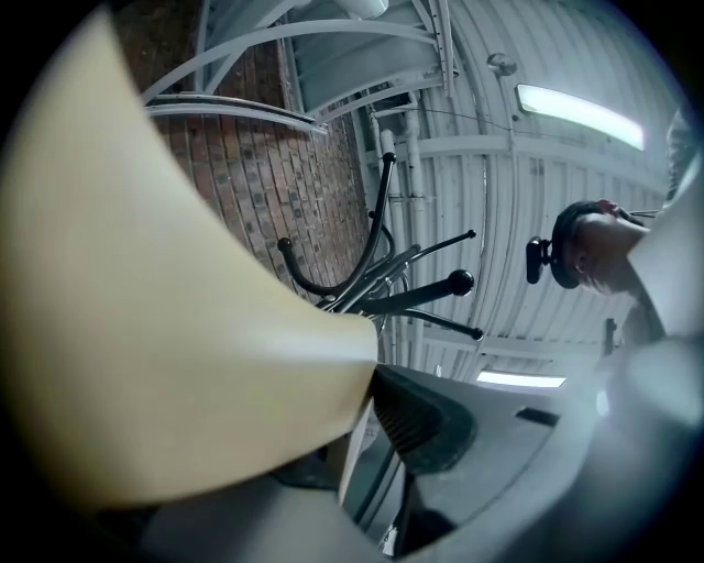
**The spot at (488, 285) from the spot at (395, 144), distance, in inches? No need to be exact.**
59 in

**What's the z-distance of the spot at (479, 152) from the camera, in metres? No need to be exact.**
0.89 m

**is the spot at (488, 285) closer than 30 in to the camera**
No

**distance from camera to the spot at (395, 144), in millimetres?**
1054 mm

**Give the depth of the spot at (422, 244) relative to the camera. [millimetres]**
1177 mm

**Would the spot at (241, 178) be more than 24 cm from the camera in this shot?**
Yes

